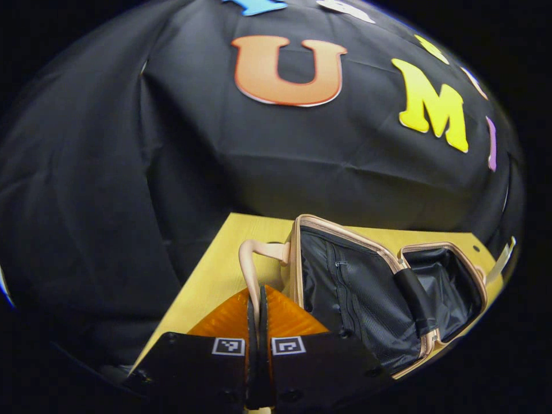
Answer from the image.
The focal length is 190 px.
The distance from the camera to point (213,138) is 0.39 metres.
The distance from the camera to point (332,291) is 0.20 metres.
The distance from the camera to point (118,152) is 0.30 metres.
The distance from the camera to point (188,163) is 0.42 metres.
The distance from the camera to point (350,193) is 0.44 metres.
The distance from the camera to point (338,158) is 0.41 metres.
